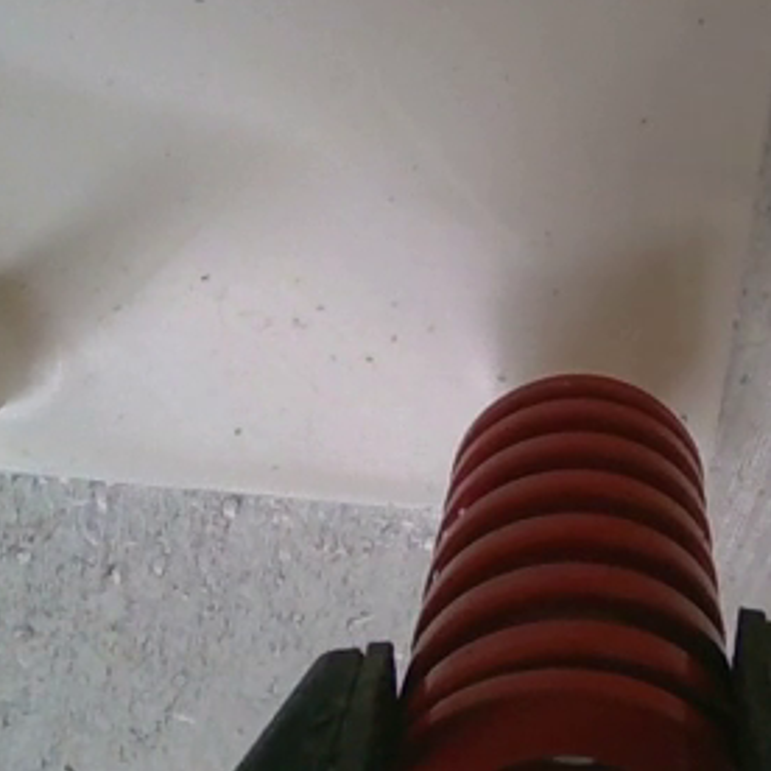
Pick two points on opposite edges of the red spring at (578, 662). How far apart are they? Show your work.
True span ≈ 2.6 cm
Opposite edges: (407, 684), (723, 645)
Span in the image = √((723 − 407)² + (684 − 645)²) = 318 px
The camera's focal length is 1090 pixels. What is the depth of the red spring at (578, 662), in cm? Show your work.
Distance = focal length × true span / span in the image = 1090 × 2.6 / 318 = 8.9 cm
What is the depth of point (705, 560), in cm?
10.0
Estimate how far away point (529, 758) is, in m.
0.079
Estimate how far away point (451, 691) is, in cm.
8.3
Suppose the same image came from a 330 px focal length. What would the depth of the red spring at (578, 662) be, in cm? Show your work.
Distance = focal length × true span / span in the image = 330 × 2.6 / 318 = 2.7 cm
